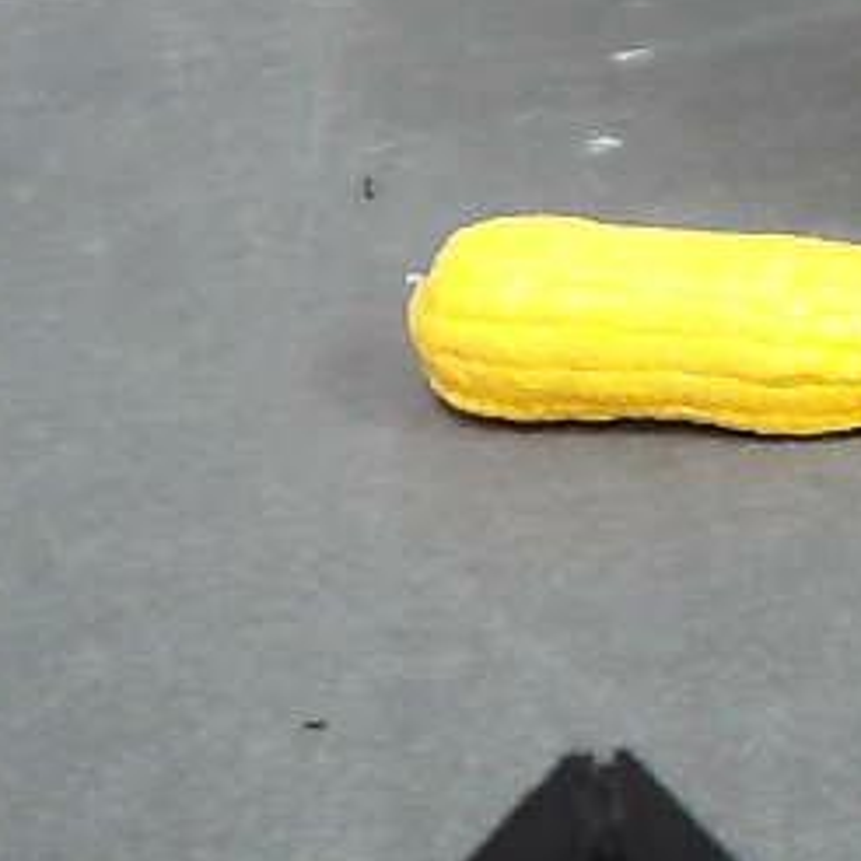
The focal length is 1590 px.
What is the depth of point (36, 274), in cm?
47.5
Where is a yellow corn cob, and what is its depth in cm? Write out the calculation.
Location: (544, 316)
Edges: (702, 422), (711, 234)
Size in the image = √((711 − 702)² + (422 − 234)²) = 188 px
Actual size ≈ 4.3 cm
Distance from the camera = focal length × actual size / size in the image = 1590 × 4.3 / 188 = 36.4 cm
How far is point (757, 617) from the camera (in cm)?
31.7
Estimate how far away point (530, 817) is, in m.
0.116
